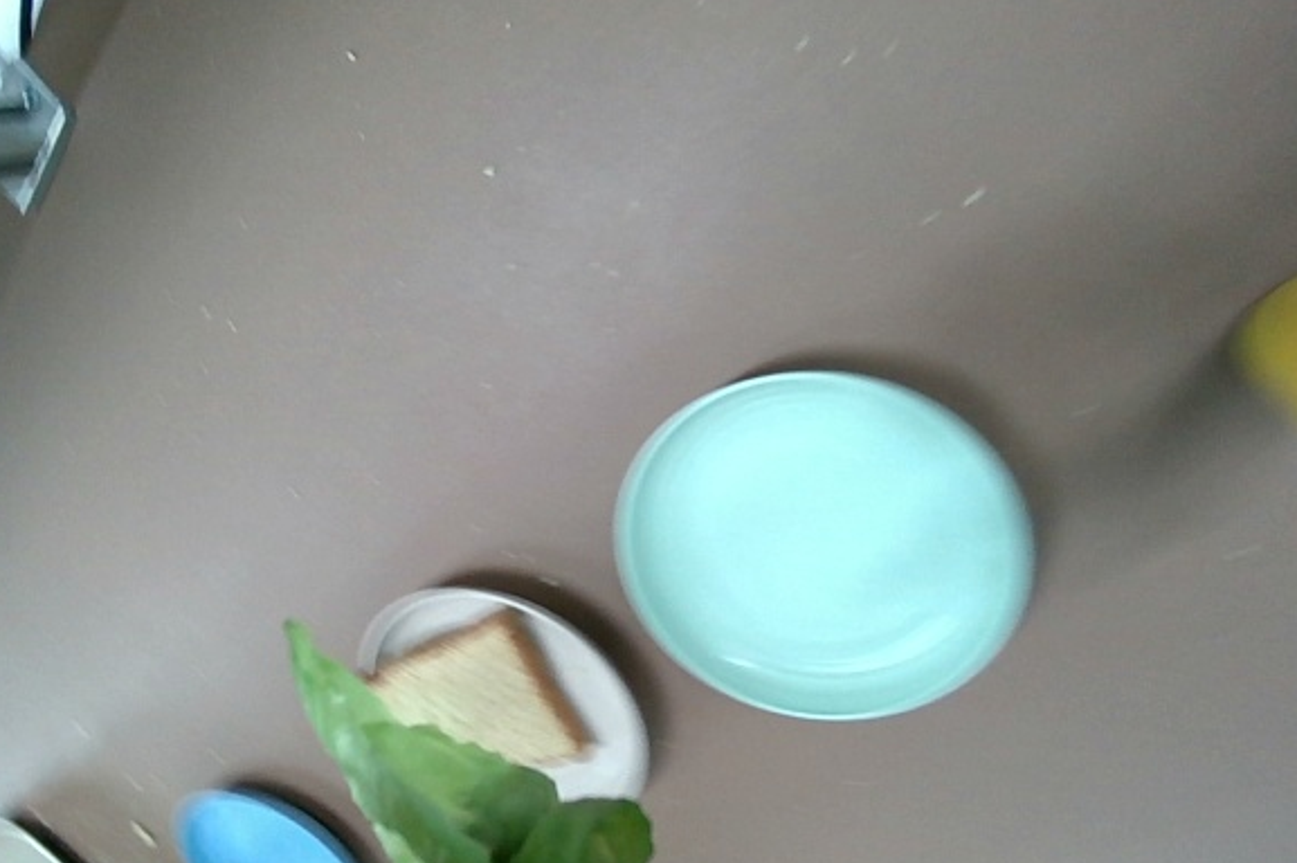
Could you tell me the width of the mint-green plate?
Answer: 0.201 meters
